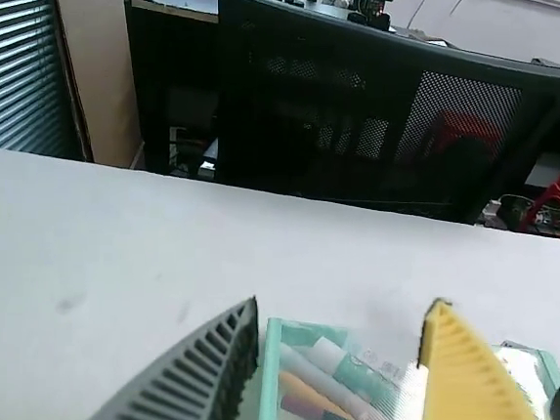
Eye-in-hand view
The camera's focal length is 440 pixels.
Farther one, pixel [279, 62] or pixel [210, 249]? Tell me briefly.
Answer:
It's pixel [279, 62].
Give the depth of pixel [64, 355] relative to the camera. Tell me briefly.
Answer:
29.8 centimetres.
I'd like to know which is nearer the camera: pixel [457, 122] or pixel [190, 7]. Tell me briefly.
Answer:
That's pixel [457, 122].
what is distance of pixel [558, 266] to the camera
Tell me briefly.
Answer:
I'd say 45.9 centimetres.
